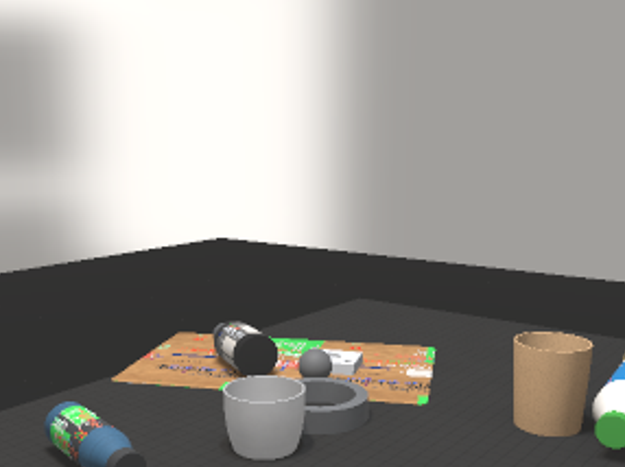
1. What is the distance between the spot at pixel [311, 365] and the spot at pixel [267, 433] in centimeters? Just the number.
20.2
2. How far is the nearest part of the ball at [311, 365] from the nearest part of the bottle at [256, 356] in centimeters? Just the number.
3.0
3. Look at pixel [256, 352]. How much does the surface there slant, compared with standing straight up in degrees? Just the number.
1
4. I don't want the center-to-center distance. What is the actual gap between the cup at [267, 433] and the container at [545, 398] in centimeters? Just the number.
20.9
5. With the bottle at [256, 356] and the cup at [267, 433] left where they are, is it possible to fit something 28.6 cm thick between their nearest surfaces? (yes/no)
No.
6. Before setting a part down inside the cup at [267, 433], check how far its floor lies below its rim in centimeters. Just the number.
5.4
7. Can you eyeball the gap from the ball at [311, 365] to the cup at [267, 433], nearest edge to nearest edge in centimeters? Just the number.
13.2
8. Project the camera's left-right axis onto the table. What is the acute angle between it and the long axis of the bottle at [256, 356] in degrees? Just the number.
63
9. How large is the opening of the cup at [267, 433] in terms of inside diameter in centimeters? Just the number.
7.1
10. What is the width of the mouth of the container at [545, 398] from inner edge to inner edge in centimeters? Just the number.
6.8
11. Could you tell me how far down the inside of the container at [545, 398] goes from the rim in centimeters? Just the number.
8.2
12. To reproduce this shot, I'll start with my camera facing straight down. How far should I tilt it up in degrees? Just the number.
82
